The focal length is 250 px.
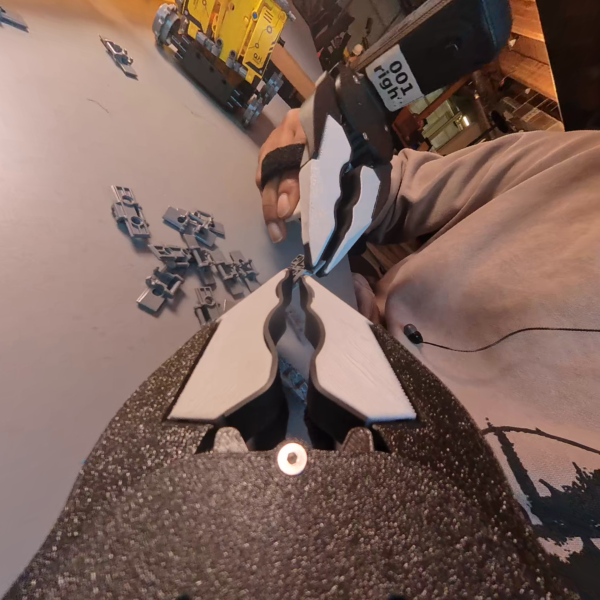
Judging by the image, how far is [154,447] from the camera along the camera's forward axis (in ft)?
0.189

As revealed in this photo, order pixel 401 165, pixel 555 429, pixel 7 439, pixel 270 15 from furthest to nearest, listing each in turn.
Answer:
1. pixel 401 165
2. pixel 270 15
3. pixel 555 429
4. pixel 7 439

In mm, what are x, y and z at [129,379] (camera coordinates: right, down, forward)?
(-82, 38, 121)

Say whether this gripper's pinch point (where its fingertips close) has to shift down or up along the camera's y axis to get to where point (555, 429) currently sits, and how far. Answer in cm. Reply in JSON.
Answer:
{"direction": "down", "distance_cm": 10.4}

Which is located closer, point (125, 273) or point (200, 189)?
point (125, 273)

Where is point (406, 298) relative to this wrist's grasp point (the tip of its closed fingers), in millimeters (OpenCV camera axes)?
(127, 13, 149)

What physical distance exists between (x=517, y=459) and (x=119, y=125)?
0.375 m

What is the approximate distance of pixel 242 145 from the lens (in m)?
0.306

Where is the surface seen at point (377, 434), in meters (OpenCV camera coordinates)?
(0.019, 0.033, 0.061)

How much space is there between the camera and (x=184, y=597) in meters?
0.037

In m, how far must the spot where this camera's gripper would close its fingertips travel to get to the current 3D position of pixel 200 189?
0.137

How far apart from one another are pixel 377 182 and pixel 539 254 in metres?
0.168

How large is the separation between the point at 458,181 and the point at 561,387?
0.279m

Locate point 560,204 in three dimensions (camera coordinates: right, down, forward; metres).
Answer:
(0.250, -0.092, 0.242)

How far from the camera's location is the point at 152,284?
147 mm

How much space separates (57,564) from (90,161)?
20.1 cm

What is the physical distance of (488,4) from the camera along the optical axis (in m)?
0.131

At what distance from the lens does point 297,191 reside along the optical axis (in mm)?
180

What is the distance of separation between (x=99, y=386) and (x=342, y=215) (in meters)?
0.165

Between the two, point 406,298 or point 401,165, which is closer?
point 406,298

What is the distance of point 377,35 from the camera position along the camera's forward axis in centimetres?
427.0

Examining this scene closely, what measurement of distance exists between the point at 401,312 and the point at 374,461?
10.42 inches

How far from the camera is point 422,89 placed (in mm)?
181

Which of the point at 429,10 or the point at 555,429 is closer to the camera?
the point at 429,10

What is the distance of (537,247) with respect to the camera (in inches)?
9.17

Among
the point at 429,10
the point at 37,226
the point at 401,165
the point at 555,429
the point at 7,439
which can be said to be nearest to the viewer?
the point at 7,439

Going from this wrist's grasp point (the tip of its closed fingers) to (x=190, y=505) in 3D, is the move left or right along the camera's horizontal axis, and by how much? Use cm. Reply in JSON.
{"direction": "left", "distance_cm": 2.0}
